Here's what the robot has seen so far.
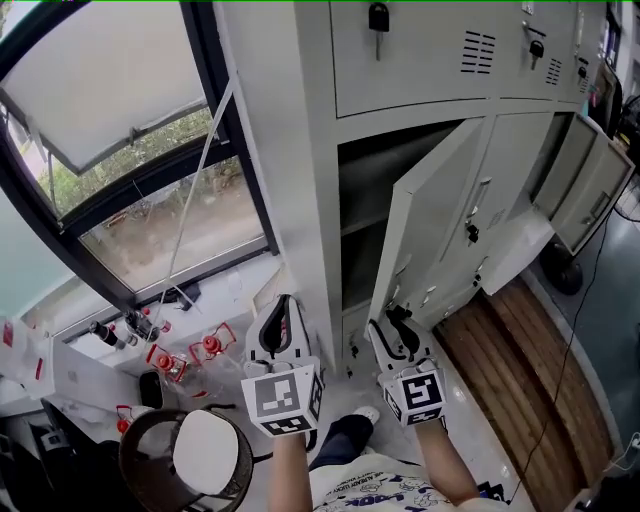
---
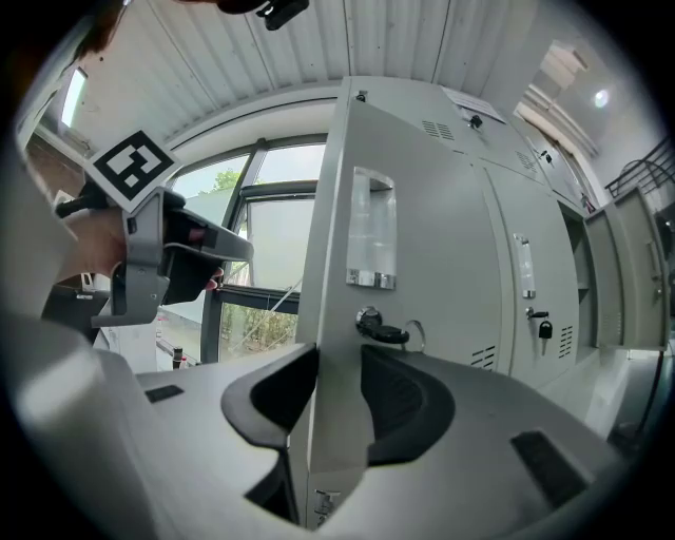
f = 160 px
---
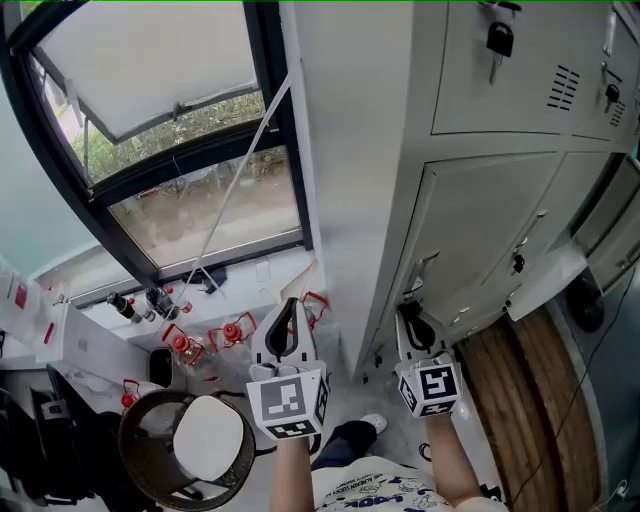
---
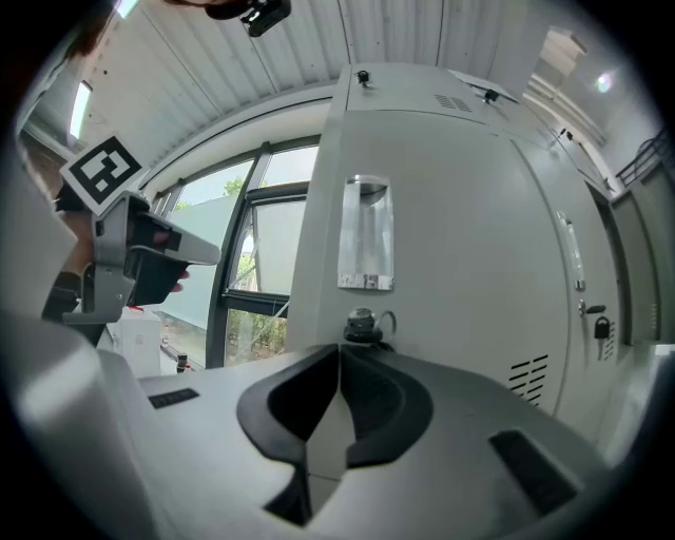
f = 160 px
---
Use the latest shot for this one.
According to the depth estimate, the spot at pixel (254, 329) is 1102 millimetres from the camera.
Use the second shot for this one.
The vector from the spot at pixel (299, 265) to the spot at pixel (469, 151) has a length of 1135 millimetres.
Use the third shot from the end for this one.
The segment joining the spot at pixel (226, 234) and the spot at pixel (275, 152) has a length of 1759 millimetres.
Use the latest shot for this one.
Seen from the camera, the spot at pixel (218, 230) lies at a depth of 1230 millimetres.
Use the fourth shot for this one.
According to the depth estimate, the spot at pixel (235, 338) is 1052 millimetres from the camera.
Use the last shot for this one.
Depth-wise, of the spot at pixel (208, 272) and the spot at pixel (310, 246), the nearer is the spot at pixel (310, 246).
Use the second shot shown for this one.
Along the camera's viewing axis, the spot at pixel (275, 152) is 1379 millimetres out.
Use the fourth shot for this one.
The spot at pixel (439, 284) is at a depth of 124 millimetres.
